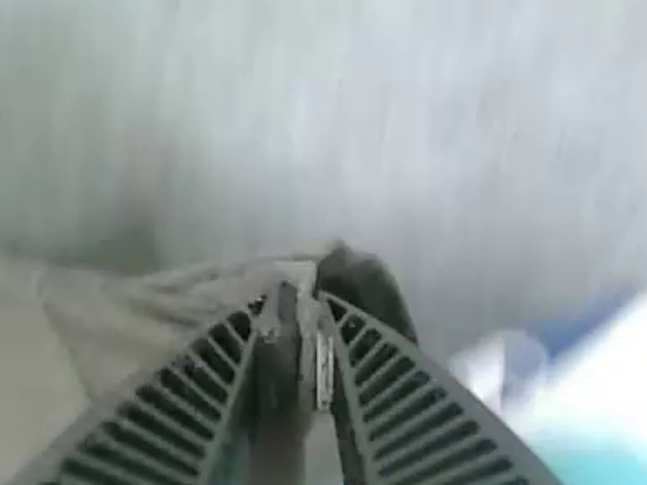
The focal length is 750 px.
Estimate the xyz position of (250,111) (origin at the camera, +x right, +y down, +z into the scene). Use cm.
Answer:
(-3.4, -6.2, 35.5)

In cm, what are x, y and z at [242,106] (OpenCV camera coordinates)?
(-3.8, -6.4, 35.5)

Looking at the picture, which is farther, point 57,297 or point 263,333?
point 57,297

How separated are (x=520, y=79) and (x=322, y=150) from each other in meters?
0.116

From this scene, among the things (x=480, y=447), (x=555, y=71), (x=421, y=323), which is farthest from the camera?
(x=555, y=71)

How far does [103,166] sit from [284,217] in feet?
0.268

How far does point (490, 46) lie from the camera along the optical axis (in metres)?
0.390

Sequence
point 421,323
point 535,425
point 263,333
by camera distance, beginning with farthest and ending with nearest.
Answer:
point 421,323
point 535,425
point 263,333

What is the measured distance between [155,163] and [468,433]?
0.862 ft

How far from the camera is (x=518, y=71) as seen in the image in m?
0.386

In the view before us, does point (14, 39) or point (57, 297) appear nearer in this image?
point (57, 297)

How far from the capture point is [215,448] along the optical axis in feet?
0.317

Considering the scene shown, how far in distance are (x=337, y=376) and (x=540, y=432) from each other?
0.518ft

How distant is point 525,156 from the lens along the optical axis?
14.45 inches

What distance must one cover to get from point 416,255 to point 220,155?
100mm

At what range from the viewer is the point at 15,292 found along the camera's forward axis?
0.289 m

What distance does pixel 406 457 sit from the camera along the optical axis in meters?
0.095

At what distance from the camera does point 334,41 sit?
37.6 cm

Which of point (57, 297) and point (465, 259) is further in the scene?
point (465, 259)

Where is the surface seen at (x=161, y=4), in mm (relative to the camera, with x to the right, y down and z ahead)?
(-80, -118, 370)

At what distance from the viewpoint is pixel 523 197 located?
1.174ft

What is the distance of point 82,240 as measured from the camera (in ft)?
1.050
